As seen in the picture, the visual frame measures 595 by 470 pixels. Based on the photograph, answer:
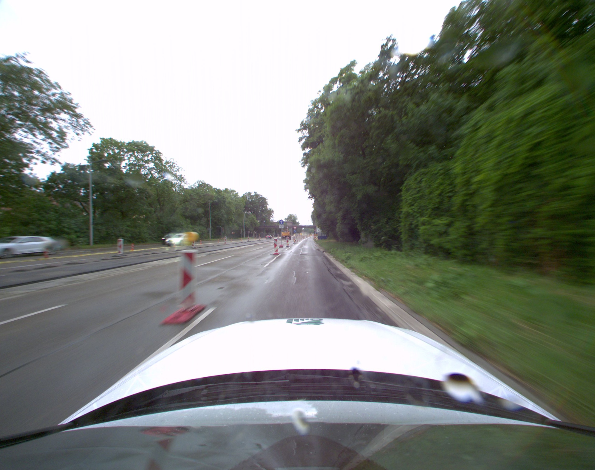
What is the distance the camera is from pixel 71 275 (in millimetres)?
8907

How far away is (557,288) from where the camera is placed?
12.2 feet

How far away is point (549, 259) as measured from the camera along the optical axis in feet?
15.1

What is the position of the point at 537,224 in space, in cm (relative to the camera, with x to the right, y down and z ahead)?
(486, -19, 458)

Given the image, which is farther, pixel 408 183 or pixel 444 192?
pixel 408 183

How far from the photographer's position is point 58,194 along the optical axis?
91.3 ft

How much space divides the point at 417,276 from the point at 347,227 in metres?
18.8

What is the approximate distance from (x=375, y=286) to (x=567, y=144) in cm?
458

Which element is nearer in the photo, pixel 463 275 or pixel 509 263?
pixel 463 275

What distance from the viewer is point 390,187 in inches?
624

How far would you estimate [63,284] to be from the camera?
289 inches

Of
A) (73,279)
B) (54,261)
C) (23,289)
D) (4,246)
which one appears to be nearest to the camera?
(23,289)

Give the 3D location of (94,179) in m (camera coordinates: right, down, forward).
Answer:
(-23.94, -6.21, 25.74)

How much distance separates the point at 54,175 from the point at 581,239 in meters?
41.8

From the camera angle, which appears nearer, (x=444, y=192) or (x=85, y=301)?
(x=85, y=301)

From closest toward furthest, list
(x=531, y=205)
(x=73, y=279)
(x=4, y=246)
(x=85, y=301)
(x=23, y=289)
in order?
(x=531, y=205) → (x=85, y=301) → (x=23, y=289) → (x=73, y=279) → (x=4, y=246)

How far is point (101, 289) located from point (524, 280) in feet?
34.2

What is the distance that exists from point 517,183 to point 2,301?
12193mm

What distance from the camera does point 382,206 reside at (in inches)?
628

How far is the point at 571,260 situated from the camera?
14.2 feet

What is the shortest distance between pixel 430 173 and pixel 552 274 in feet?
20.2

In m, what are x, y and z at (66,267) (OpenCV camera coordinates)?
(-11.46, 1.61, 10.84)

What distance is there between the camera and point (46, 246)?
48.1 ft
